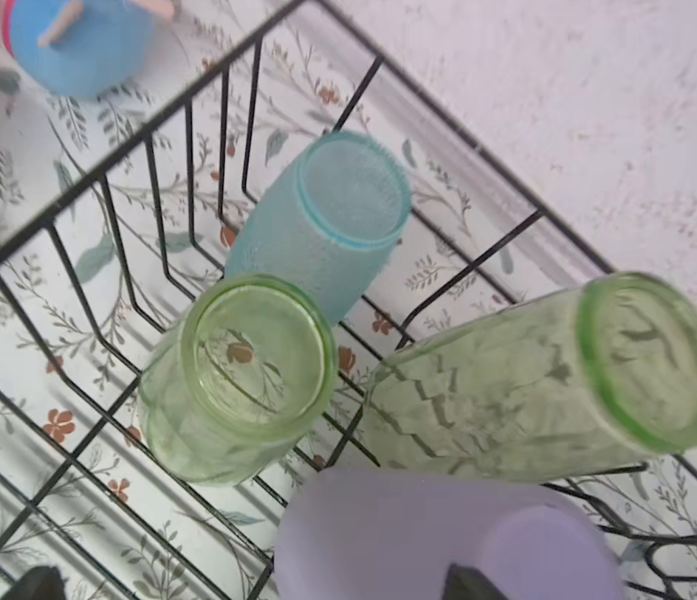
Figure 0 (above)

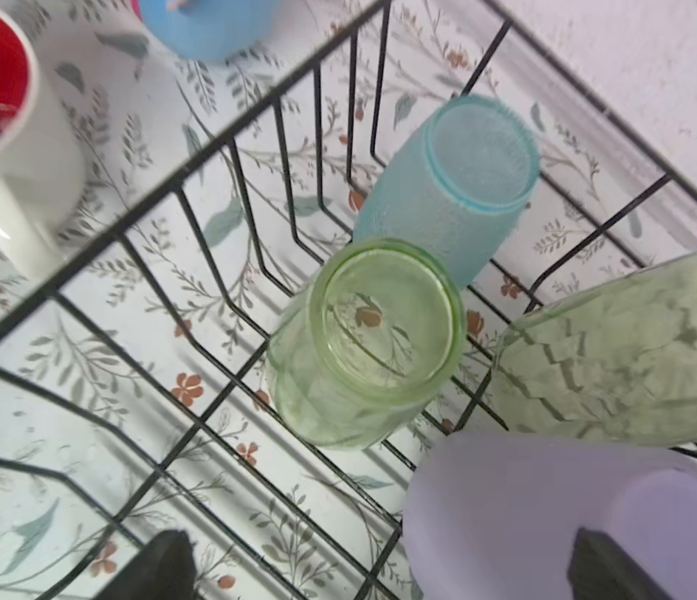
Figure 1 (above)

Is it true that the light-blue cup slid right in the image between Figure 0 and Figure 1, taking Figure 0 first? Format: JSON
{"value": "yes"}

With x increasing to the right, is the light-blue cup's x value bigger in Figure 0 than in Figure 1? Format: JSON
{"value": "no"}

